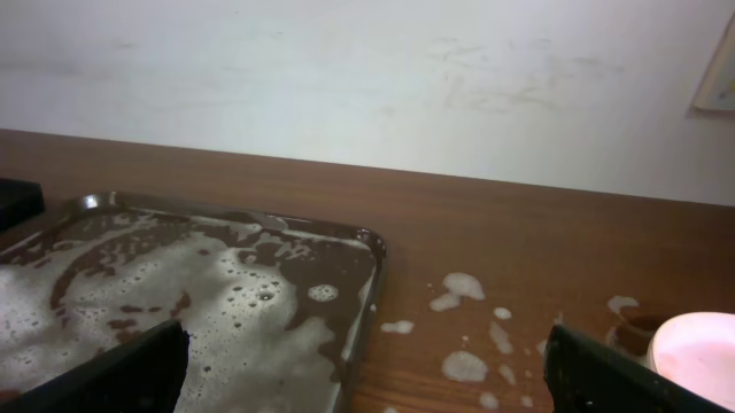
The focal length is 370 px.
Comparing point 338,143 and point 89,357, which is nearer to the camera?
point 89,357

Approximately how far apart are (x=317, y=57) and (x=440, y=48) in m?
0.186

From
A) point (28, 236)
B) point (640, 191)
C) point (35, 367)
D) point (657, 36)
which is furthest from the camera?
point (640, 191)

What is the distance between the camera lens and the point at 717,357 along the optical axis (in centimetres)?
30.0

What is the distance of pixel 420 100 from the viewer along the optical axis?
575 millimetres

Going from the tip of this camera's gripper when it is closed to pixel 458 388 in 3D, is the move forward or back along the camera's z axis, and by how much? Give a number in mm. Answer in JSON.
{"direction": "forward", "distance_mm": 180}

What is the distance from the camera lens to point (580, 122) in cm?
54.7

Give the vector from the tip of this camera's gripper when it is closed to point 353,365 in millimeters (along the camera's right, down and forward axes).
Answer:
(-8, 89, 193)

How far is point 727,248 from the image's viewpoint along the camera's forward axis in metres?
0.458

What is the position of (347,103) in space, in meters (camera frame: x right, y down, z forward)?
(-0.027, -0.163, 0.597)

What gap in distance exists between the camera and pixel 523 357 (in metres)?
0.302

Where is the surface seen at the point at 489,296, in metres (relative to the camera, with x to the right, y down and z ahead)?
(0.123, 0.090, 0.364)

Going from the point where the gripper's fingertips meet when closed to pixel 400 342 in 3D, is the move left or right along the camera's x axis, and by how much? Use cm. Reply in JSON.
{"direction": "right", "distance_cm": 3.0}

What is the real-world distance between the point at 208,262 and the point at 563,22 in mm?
537

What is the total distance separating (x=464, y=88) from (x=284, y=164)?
0.314m

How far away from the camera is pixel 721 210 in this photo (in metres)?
0.551

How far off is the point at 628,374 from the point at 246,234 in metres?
0.414

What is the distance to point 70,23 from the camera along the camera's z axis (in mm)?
620

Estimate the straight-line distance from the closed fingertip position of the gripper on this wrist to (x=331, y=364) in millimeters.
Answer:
213

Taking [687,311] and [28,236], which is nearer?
[687,311]

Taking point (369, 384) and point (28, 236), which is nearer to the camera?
point (369, 384)

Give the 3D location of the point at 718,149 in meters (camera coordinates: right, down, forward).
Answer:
(0.506, -0.080, 0.528)

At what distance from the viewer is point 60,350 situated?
0.288m

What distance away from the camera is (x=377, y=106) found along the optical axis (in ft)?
1.939

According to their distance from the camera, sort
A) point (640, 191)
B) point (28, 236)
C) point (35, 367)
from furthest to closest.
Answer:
point (640, 191) > point (28, 236) > point (35, 367)

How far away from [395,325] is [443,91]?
376 mm

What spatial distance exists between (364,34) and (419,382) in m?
0.469
